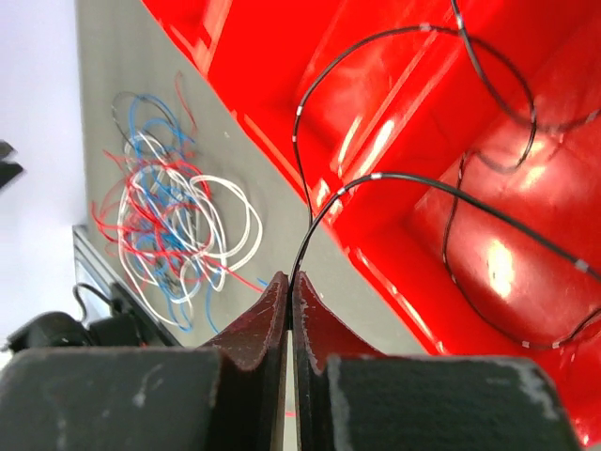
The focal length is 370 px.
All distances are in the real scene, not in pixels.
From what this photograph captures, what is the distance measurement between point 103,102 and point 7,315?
0.49 m

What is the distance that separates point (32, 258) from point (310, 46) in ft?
2.40

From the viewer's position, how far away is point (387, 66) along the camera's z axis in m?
0.21

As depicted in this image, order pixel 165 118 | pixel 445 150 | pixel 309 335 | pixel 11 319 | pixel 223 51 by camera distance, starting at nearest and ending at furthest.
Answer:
1. pixel 309 335
2. pixel 445 150
3. pixel 223 51
4. pixel 165 118
5. pixel 11 319

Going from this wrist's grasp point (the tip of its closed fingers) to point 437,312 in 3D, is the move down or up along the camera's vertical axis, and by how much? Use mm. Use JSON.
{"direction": "down", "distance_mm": 22}

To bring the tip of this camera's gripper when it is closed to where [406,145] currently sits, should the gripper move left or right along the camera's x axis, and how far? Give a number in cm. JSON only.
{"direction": "right", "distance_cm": 4.4}

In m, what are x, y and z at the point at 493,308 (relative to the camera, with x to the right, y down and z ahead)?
(0.103, 0.042, 0.194)

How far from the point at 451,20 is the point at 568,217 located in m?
0.11

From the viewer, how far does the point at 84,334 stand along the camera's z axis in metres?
0.48

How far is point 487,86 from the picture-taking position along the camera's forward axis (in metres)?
0.14

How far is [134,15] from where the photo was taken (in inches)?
16.62

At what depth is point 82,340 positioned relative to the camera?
46.9 centimetres

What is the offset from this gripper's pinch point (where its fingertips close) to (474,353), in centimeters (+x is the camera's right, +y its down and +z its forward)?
(8.7, 4.0, 2.6)

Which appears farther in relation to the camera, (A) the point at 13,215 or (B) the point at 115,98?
(A) the point at 13,215

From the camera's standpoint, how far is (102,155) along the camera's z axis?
561 millimetres

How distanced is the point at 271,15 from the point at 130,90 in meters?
0.33

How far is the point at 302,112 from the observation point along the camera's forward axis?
0.26 meters

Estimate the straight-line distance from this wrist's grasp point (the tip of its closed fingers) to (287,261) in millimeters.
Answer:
158

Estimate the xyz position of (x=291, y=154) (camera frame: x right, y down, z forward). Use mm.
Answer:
(-5, -46, 230)

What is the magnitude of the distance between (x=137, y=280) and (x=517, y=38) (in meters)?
0.54

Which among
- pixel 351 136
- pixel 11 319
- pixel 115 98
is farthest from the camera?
pixel 11 319

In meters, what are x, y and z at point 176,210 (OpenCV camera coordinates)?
(-0.143, -0.020, 0.424)

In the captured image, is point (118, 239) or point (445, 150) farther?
point (118, 239)

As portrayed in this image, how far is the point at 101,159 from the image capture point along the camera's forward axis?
1.859 ft

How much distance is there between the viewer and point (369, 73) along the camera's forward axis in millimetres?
221

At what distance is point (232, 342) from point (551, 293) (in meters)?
0.17
